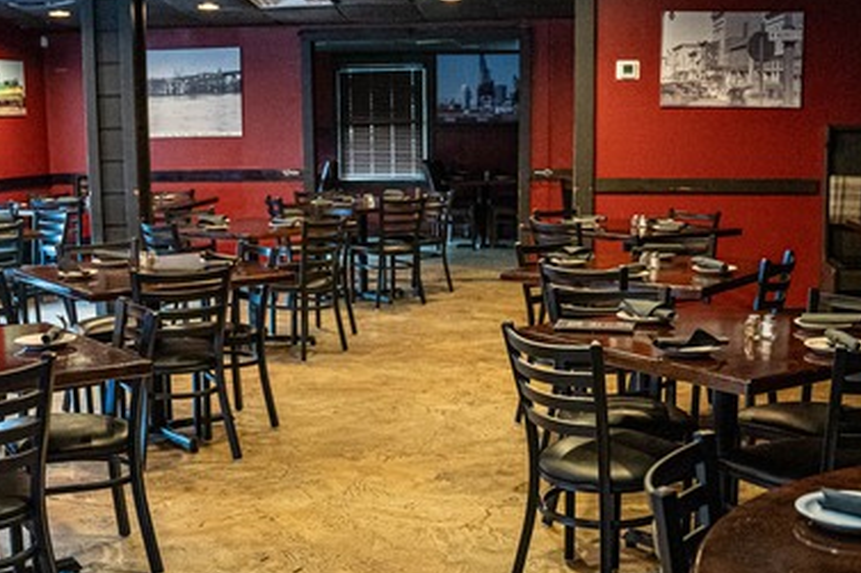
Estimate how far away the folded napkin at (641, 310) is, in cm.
424.0
